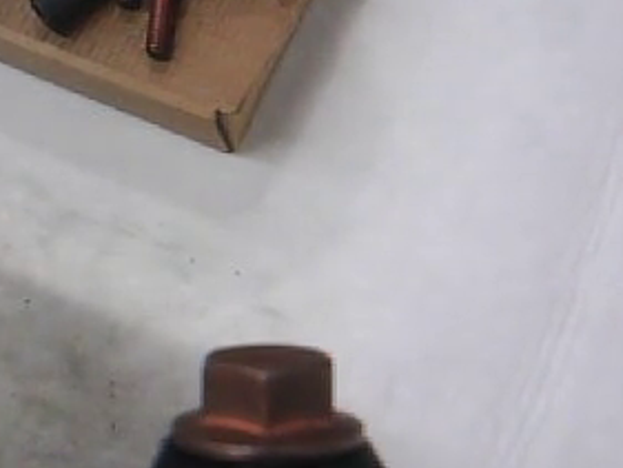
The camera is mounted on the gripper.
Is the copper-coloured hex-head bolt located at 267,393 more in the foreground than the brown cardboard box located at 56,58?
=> Yes.
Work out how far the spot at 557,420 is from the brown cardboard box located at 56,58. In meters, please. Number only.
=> 0.233
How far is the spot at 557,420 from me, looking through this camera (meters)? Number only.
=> 0.406
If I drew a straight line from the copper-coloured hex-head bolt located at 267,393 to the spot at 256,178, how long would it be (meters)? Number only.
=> 0.334
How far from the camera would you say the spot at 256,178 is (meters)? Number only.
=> 0.441
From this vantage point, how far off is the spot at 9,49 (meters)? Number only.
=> 0.436
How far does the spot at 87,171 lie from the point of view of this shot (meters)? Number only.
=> 0.445
